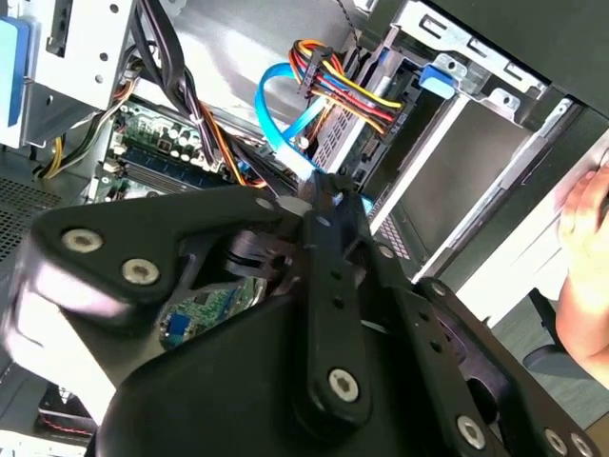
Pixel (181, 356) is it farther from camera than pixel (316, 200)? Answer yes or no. No.
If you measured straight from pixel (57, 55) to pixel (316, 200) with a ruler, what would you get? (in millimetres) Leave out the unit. 129
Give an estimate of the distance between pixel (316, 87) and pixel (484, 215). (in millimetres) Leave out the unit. 116
